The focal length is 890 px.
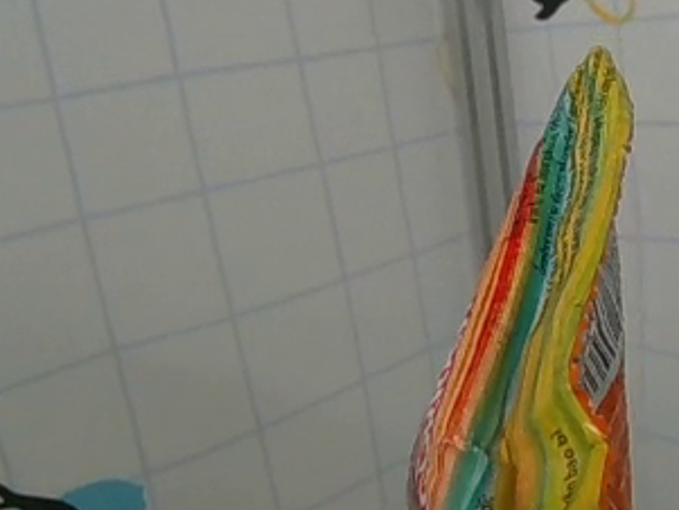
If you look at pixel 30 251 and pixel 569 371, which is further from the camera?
pixel 30 251

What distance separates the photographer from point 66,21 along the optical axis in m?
0.526

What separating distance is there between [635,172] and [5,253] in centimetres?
41.8

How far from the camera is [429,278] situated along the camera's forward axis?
714 mm

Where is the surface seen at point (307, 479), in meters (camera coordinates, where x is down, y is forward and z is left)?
(0.166, 0.665, 0.021)

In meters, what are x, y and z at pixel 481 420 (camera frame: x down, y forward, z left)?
(0.016, 0.082, -0.013)

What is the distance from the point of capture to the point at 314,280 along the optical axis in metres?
0.649

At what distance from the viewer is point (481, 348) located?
0.088 meters

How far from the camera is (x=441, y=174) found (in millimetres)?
710

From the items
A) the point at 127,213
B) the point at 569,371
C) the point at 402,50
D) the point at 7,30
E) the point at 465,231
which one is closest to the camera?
the point at 569,371

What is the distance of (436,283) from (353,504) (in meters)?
0.186

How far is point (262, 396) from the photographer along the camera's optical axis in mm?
633

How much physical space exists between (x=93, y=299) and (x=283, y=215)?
14.0 centimetres

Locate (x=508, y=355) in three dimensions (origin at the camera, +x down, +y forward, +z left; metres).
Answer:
(0.010, 0.085, -0.017)

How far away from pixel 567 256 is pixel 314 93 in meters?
0.554

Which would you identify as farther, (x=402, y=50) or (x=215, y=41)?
(x=402, y=50)

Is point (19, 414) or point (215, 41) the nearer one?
point (19, 414)

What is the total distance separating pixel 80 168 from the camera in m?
0.540

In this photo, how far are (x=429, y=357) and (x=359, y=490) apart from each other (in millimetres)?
119

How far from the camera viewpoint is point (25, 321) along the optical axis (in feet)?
1.746

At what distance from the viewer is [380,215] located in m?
0.678

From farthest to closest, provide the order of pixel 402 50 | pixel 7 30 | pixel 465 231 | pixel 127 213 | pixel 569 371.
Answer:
pixel 465 231 > pixel 402 50 > pixel 127 213 > pixel 7 30 > pixel 569 371

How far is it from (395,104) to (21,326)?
1.000 feet
